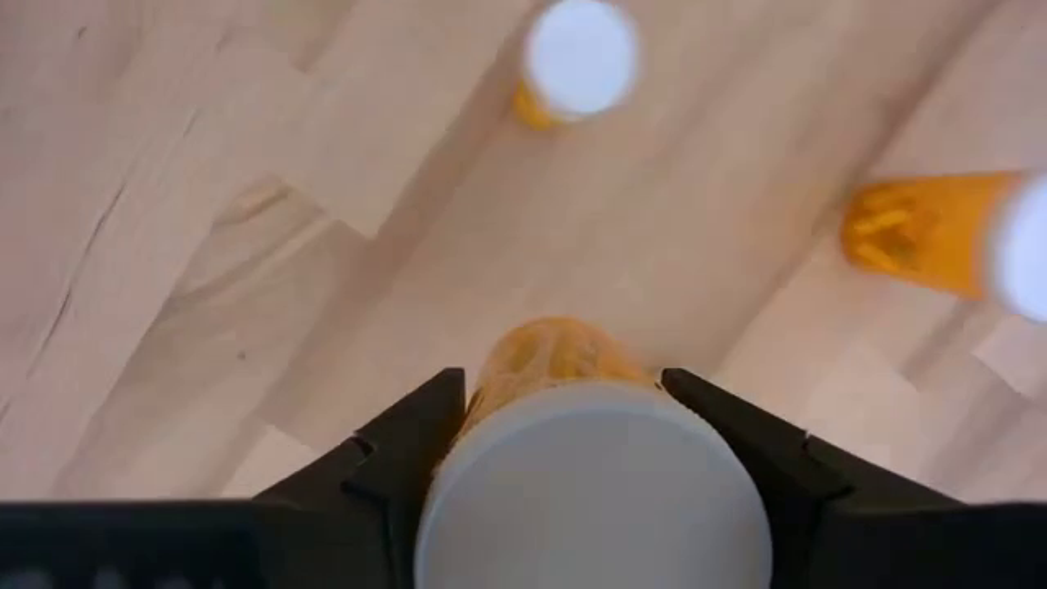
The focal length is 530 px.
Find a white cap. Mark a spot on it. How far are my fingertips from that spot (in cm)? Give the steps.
Where the fingertips would meet: pixel (572, 390), depth ~ 10.9 cm
White cap: pixel (594, 496), depth ~ 6.4 cm
Forward = object depth - fingertip depth = 6.4 - 10.9 = -4.5 cm
Right of the fingertips ~ -0.2 cm
Down from the fingertips ~ 0.5 cm
Distance = sqrt(forward**2 + right**2 + down**2) = sqrt((-4.5)**2 + (-0.2)**2 + 0.5**2) = 4.5 cm
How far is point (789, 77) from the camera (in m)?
0.198
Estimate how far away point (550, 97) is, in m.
0.128
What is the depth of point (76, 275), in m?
0.181
